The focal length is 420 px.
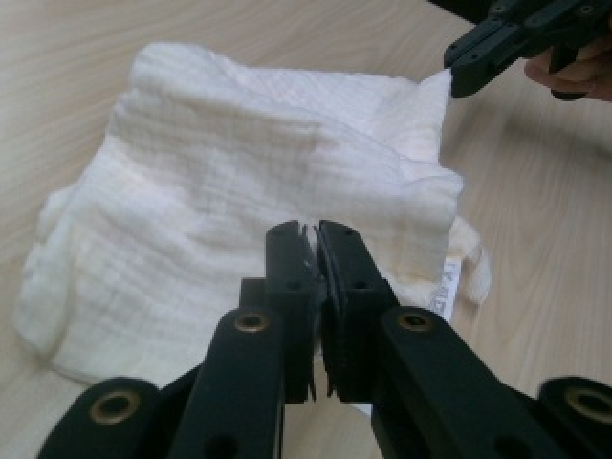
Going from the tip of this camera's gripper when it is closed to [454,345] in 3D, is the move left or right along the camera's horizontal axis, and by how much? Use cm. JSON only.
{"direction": "right", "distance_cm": 2.3}

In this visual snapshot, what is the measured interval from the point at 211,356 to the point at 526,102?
425 millimetres

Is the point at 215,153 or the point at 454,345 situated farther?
the point at 215,153

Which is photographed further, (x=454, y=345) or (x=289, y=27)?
(x=289, y=27)

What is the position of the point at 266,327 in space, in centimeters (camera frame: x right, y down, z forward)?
(-0.7, 1.7, 7.0)

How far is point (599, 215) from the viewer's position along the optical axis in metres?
0.310

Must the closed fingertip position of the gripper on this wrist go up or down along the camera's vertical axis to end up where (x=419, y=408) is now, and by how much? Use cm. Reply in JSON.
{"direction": "down", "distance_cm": 1.7}

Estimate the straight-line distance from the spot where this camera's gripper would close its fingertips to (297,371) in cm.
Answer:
4.1

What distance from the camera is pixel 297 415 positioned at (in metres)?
0.154

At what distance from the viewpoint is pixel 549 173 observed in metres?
0.327

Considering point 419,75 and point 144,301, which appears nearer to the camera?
point 144,301

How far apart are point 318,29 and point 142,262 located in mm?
305

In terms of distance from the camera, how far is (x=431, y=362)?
0.062m

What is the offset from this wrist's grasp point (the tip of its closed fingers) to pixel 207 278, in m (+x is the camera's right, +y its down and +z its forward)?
(-0.035, 0.010, 0.035)

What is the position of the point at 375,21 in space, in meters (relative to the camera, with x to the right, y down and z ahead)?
(0.069, -0.208, 0.421)

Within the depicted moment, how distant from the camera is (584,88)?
0.985 feet

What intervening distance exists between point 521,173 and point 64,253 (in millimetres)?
303

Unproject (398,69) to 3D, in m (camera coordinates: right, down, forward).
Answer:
(0.079, -0.138, 0.366)

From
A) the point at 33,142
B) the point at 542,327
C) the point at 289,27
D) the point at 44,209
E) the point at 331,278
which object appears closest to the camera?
the point at 331,278

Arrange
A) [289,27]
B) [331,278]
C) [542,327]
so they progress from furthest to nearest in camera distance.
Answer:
1. [289,27]
2. [542,327]
3. [331,278]

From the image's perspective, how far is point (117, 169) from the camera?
0.529 feet

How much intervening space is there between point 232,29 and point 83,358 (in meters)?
0.284

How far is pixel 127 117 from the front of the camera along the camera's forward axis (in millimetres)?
170

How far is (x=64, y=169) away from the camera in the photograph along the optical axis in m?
0.190

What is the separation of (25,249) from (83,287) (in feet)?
0.158

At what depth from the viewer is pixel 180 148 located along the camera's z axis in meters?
0.171

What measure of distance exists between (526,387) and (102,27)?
1.078ft
